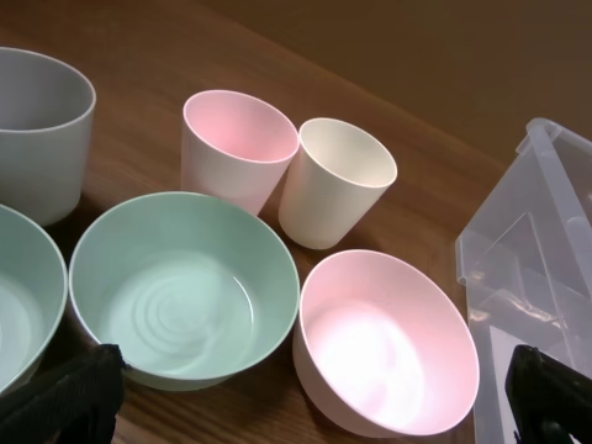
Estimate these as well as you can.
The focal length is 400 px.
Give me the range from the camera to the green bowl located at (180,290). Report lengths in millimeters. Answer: 256 millimeters
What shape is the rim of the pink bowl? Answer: The rim of the pink bowl is round.
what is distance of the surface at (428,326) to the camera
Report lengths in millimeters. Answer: 275 millimeters
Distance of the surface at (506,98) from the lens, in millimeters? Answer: 539 millimeters
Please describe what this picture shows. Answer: The picture shows several pastel-coloured bowls and cups on a brown wood-grain surface, with a clear plastic container on the right and dark gripper fingers at the lower edges.
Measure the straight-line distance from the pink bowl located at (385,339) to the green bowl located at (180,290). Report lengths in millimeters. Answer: 144 millimeters
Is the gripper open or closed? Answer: The gripper is open.
